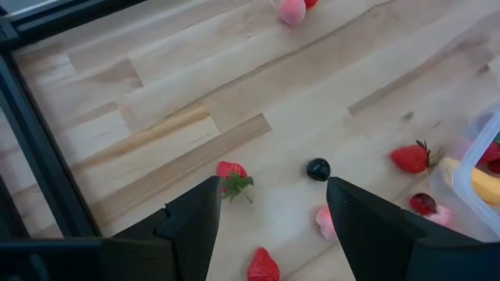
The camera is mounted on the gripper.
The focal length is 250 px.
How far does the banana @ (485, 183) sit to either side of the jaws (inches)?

Right 9.8 in

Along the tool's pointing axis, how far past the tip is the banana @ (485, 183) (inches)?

6.0 in

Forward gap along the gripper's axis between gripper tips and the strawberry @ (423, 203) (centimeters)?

13.2 cm

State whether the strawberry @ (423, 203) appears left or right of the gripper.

Right

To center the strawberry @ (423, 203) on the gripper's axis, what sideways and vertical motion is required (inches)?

Right 6.7 in; down 3.8 in

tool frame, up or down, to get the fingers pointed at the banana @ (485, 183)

Down

